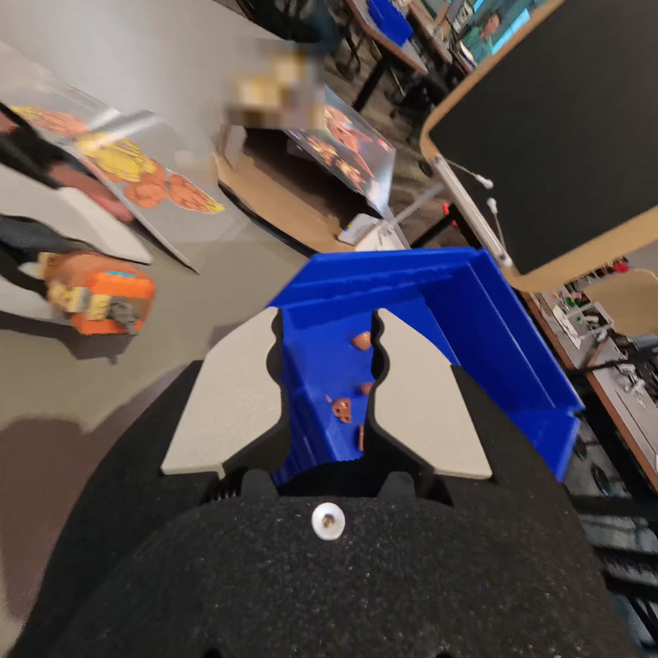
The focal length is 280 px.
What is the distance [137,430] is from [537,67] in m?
0.60

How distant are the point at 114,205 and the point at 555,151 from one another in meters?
0.53

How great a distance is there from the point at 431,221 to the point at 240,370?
3100 mm

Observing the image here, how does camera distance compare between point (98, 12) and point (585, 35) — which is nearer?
point (585, 35)

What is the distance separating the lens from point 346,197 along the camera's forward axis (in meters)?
0.54

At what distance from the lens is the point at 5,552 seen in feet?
0.56

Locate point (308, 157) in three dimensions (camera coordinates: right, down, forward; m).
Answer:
(-0.039, -0.323, 0.521)

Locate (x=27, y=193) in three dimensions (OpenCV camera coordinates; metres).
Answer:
(-0.166, -0.074, 0.152)

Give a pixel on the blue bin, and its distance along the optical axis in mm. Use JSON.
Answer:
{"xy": [498, 338], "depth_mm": 349}

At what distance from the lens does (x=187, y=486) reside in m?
0.06

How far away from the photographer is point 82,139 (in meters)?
0.26

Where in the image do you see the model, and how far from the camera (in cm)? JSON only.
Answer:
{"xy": [102, 299], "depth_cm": 16.0}

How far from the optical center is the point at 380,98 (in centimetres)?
354.1

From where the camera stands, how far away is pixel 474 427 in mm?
72

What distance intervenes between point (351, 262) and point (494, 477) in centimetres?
15.4

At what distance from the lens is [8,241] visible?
0.634 feet

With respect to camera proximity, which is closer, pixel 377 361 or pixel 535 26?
pixel 377 361

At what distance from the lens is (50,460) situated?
196 mm
